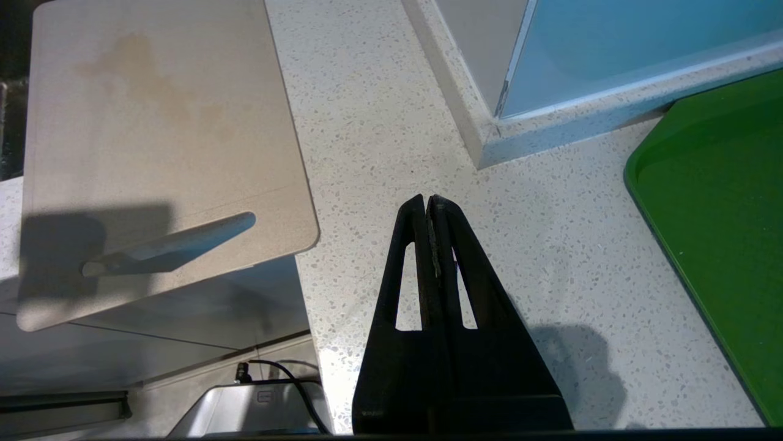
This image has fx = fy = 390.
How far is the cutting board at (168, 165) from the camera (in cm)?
37.2
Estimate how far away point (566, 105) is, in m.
0.305
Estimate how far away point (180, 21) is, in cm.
40.1
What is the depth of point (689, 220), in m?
0.305
